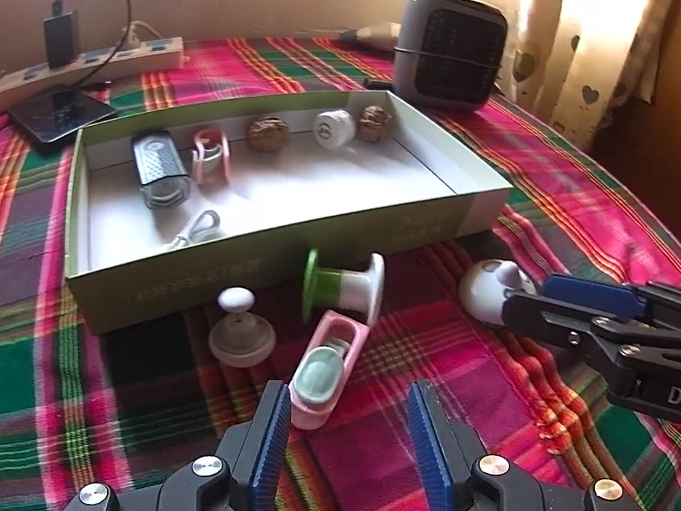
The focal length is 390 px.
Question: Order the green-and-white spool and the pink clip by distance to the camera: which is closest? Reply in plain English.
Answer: the green-and-white spool

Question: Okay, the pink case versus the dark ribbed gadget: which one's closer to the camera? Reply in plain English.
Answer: The pink case, by the look of it.

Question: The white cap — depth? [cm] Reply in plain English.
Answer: Somewhere near 25.8cm.

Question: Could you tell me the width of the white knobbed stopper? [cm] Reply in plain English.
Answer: Close to 2.4cm.

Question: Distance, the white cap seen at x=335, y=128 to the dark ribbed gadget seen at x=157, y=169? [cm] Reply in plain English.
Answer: About 12.7cm.

